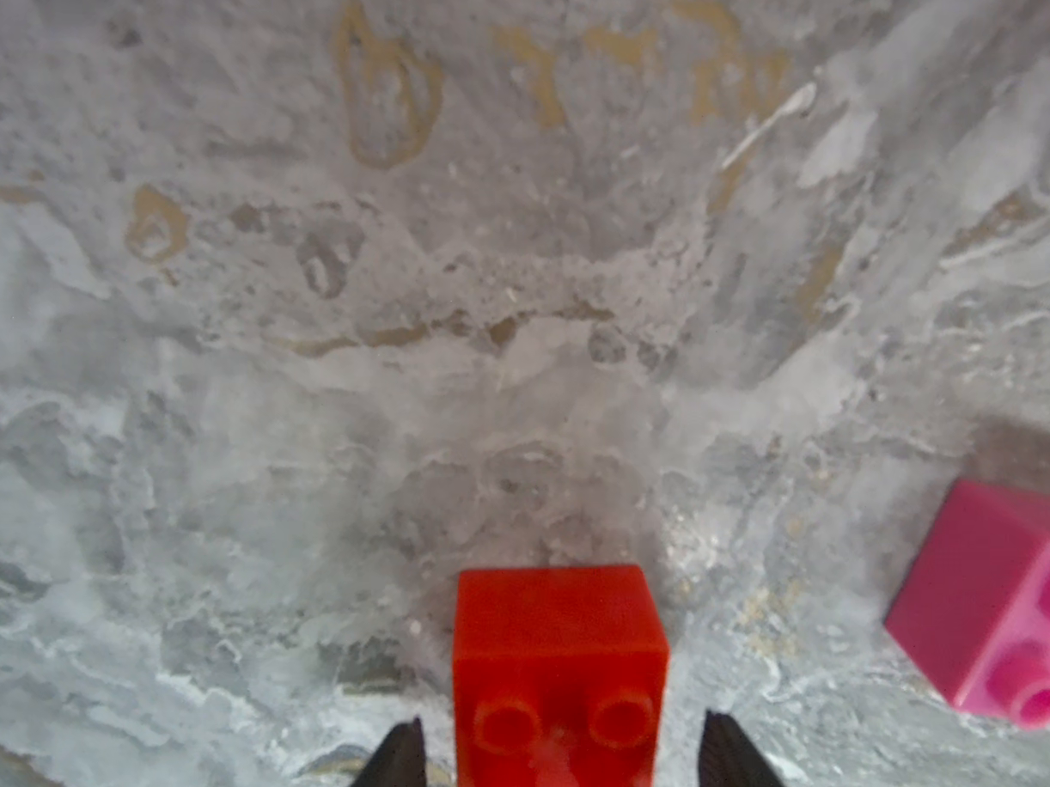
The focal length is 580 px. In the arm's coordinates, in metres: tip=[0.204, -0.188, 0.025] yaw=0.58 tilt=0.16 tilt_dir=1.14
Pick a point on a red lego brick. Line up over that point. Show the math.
Red lego brick: pixel (557, 642)
Spot straight below the gripper: (563, 743)
Error right in the picture ~ -0.002 m
Error up in the picture ~ 0.025 m
Picture right, in the arm's axes = (cos(yaw), sin(yaw)) = (cos(0.58), sin(0.58)) = (0.836, 0.548)
Picture up, in the arm's axes = (-sin(yaw), cos(yaw)) = (-0.548, 0.836)
Move = error right * picture right + error up * picture up = -0.002 * (0.836, 0.548) + 0.025 * (-0.548, 0.836) = (-0.015, 0.020) m
Goal = tip + move = (0.204, -0.188) + (-0.015, 0.020) = (0.189, -0.168) m
Length of the move = sqrt((-0.015)**2 + 0.020**2) = 0.025 m
Lined up before moving (within 0.02 m)? 0.025 >= 0.02, so no
